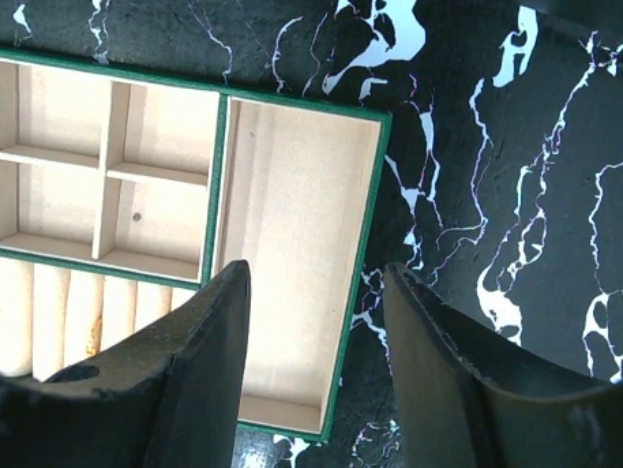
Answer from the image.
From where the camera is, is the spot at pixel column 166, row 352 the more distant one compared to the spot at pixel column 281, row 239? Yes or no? No
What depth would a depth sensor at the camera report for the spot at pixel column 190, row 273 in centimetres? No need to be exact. 24 cm
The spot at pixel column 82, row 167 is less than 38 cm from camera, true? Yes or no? Yes
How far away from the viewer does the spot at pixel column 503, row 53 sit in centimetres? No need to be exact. 22 cm
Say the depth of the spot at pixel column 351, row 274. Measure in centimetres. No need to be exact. 23 cm
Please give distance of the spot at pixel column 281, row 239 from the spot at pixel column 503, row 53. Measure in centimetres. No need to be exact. 13 cm
